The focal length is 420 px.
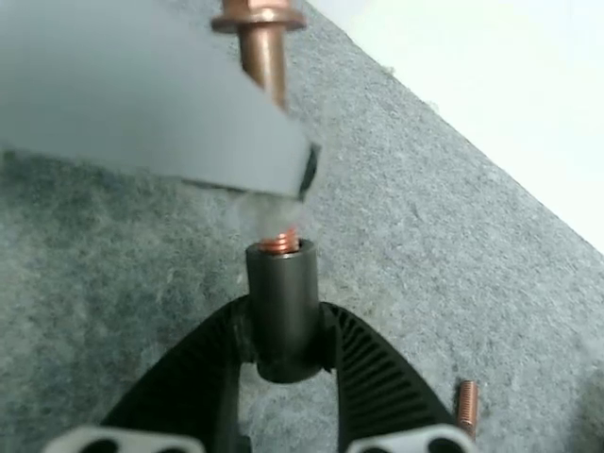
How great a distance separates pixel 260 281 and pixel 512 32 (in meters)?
0.390

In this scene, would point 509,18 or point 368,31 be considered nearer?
point 509,18

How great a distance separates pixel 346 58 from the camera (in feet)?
1.464

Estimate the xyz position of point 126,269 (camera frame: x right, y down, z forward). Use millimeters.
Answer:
(-88, 20, 200)

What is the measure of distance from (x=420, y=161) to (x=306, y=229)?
16.0cm

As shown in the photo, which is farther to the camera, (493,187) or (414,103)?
(414,103)

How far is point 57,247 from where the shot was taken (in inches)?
7.62

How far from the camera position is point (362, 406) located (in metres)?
0.085

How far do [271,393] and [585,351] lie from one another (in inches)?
9.53

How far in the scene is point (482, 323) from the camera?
0.279 m

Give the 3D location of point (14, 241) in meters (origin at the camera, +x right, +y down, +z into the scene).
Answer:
(-0.132, 0.006, 0.187)

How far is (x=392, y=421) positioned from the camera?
8.0 cm

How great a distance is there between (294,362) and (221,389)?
0.080 ft

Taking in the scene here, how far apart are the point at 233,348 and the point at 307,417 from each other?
0.109 meters

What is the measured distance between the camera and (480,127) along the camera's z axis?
1.427 ft

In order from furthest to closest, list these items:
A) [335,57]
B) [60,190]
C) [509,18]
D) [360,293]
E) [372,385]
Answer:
[335,57] → [509,18] → [360,293] → [60,190] → [372,385]

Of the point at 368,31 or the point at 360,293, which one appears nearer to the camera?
the point at 360,293

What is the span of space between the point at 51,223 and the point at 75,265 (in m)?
0.026

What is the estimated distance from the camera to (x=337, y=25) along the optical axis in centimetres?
48.8

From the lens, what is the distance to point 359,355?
100 mm

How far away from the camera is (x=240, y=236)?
0.241 meters

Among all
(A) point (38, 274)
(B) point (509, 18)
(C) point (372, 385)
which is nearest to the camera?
(C) point (372, 385)

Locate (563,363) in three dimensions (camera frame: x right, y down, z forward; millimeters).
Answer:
(168, 92, 287)
